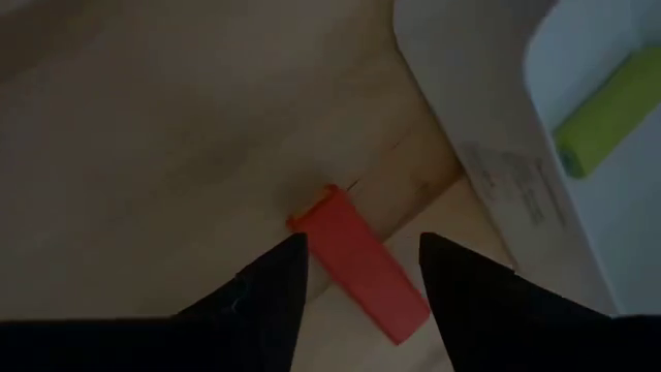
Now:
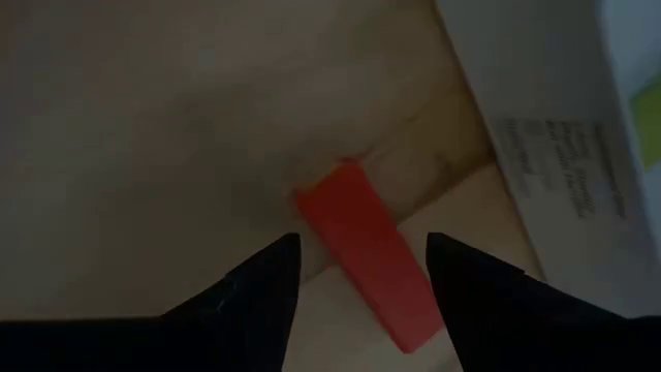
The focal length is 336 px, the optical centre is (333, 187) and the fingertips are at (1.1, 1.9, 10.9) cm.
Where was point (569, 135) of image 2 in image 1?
[518, 164]
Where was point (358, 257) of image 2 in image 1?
[353, 275]
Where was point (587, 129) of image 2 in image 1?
[530, 163]
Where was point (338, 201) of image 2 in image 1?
[331, 228]
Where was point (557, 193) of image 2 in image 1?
[516, 205]
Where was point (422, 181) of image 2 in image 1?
[402, 201]
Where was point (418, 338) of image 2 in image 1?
[407, 331]
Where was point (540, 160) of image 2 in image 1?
[500, 177]
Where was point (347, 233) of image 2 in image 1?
[342, 255]
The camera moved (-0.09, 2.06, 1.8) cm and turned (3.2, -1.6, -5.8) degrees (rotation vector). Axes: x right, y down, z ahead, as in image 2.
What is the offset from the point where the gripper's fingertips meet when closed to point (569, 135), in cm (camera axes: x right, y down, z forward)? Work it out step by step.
Match in image 1: (518, 164)
Lens distortion: small
Corrected for the turn = (518, 164) rotated by (-3.2, 1.6, 5.8) degrees = (531, 202)
Disparity in y = 202 - 135 = 67 px
Pixels from centre = 202 - 187 = 15 px
Depth = (focal length × move down - pixels from centre × move ahead) / disparity = (336 × 2.06 - 15 × 1.8) / 67 = (692.16 - 27) / 67 = 665.16 / 67 = 9.9 cm
Right of the camera = (x - centre x) × depth / focal length = (569 - 333) × 9.9 / 336 = 7.0 cm
Down from the camera = (y - centre y) × depth / focal length = (135 - 187) × 9.9 / 336 = -1.5 cm
From the fingertips = (right, down, depth) - fingertips = (7.0, -1.5, 9.9) - (1.1, 1.9, 10.9) = (5.9, -3.4, -1.0) cm
Between the fingers? no
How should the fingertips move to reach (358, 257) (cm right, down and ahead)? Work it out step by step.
Match in image 1: (353, 275)
Lens distortion: small
Corrected for the turn = (353, 275) rotated by (-3.2, 1.6, 5.8) degrees = (353, 298)
Disparity in y = 298 - 257 = 41 px
Pixels from centre = 298 - 187 = 111 px
Depth = (focal length × move down - pixels from centre × move ahead) / disparity = (336 × 2.06 - 111 × 1.8) / 41 = (692.16 - 199.8) / 41 = 492.36 / 41 = 12.0 cm
Right of the camera = (x - centre x) × depth / focal length = (358 - 333) × 12.0 / 336 = 0.9 cm
Down from the camera = (y - centre y) × depth / focal length = (257 - 187) × 12.0 / 336 = 2.5 cm
From the fingertips = (right, down, depth) - fingertips = (0.9, 2.5, 12.0) - (1.1, 1.9, 10.9) = (-0.2, 0.6, 1.1) cm
Between the fingers? maybe
